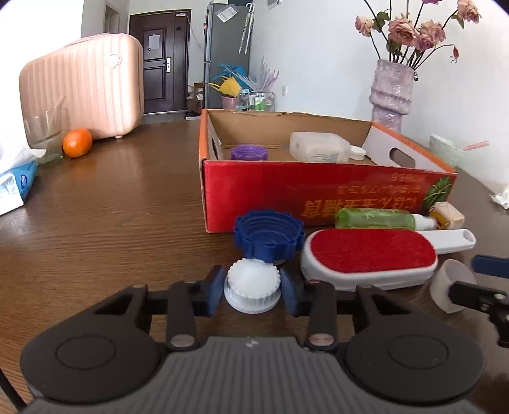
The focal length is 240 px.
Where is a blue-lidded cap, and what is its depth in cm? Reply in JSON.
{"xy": [271, 245], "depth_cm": 15.4}
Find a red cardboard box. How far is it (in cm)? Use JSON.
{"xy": [401, 175], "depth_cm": 21.3}
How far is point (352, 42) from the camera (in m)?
0.931
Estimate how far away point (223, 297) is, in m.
0.155
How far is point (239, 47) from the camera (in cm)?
246.0
